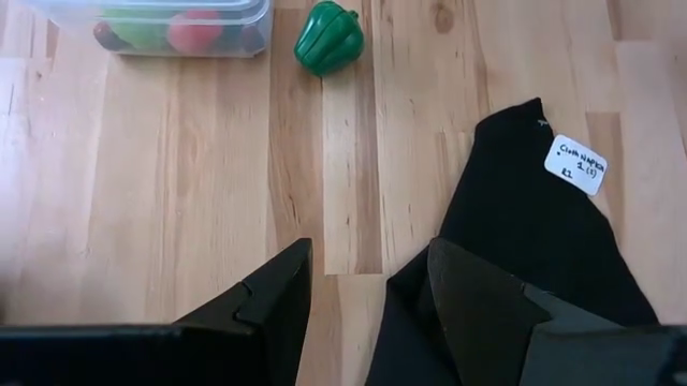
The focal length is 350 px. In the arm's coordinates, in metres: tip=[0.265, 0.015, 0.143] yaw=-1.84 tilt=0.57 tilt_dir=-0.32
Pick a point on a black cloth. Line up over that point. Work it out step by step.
Black cloth: pixel (523, 219)
Where the gripper would land: (354, 268)
Error right in the picture ≈ 0.129 m
Error up in the picture ≈ 0.036 m
Picture right, in the arm's axes = (cos(yaw), sin(yaw)) = (cos(-1.84), sin(-1.84)) = (-0.266, -0.964)
Picture up, in the arm's axes = (-sin(yaw), cos(yaw)) = (0.964, -0.266)
Move = error right · picture right + error up · picture up = 0.129 · (-0.266, -0.964) + 0.036 · (0.964, -0.266) = (0.000, -0.134) m
New position = tip + move = (0.265, 0.015) + (0.000, -0.134) = (0.265, -0.119) m
Length of the move = √(0.000² + (-0.134)²) = 0.134 m
Lined up already (within 0.02 m)? 0.134 ≥ 0.02, so no
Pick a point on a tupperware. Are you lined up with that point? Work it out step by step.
Tupperware: pixel (136, 27)
Where the gripper would land: (354, 268)
Error right in the picture ≈ -0.154 m
Error up in the picture ≈ 0.167 m
Picture right, in the arm's axes = (cos(yaw), sin(yaw)) = (cos(-1.84), sin(-1.84)) = (-0.266, -0.964)
Picture up, in the arm's axes = (-sin(yaw), cos(yaw)) = (0.964, -0.266)
Move = error right · picture right + error up · picture up = -0.154 · (-0.266, -0.964) + 0.167 · (0.964, -0.266) = (0.202, 0.104) m
New position = tip + move = (0.265, 0.015) + (0.202, 0.104) = (0.467, 0.119) m
Length of the move = √(0.202² + 0.104²) = 0.227 m
Lined up (within 0.02 m)? 0.227 ≥ 0.02, so no
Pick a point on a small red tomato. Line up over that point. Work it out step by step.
Small red tomato: pixel (191, 38)
Where the gripper would land: (354, 268)
Error right in the picture ≈ -0.121 m
Error up in the picture ≈ 0.168 m
Picture right, in the arm's axes = (cos(yaw), sin(yaw)) = (cos(-1.84), sin(-1.84)) = (-0.266, -0.964)
Picture up, in the arm's axes = (-sin(yaw), cos(yaw)) = (0.964, -0.266)
Move = error right · picture right + error up · picture up = -0.121 · (-0.266, -0.964) + 0.168 · (0.964, -0.266) = (0.194, 0.072) m
New position = tip + move = (0.265, 0.015) + (0.194, 0.072) = (0.459, 0.087) m
Length of the move = √(0.194² + 0.072²) = 0.207 m
Lined up already (within 0.02 m)? 0.207 ≥ 0.02, so no
